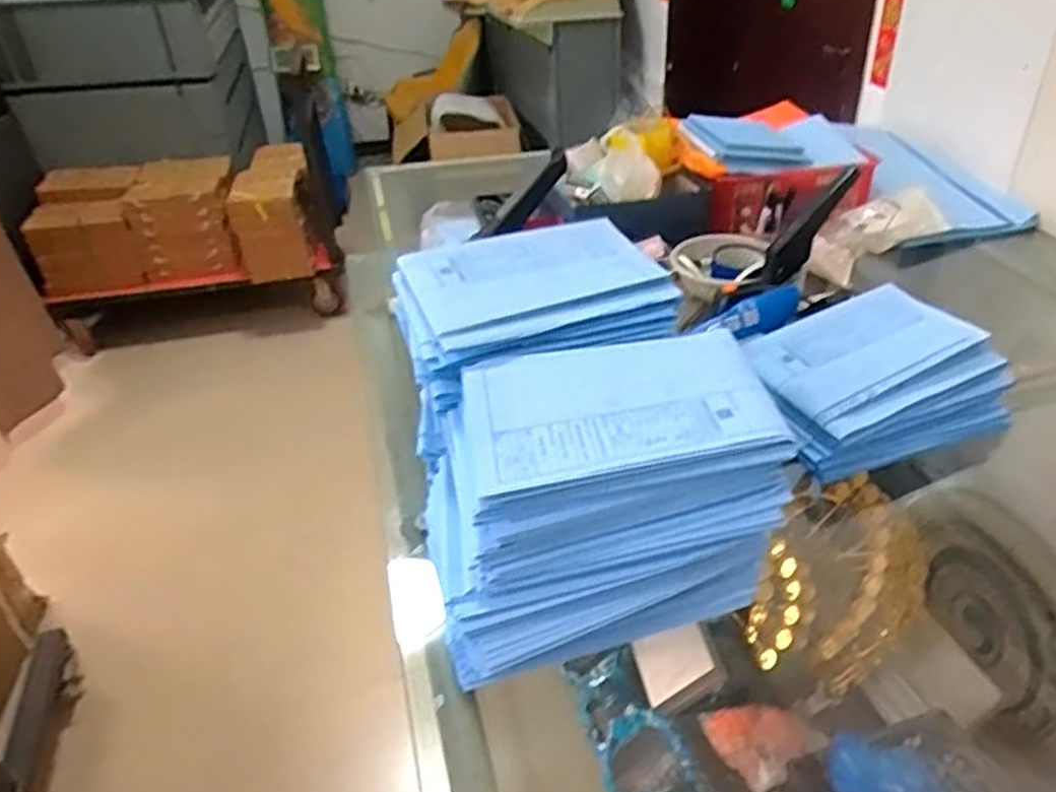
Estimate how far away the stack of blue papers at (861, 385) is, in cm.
105.4
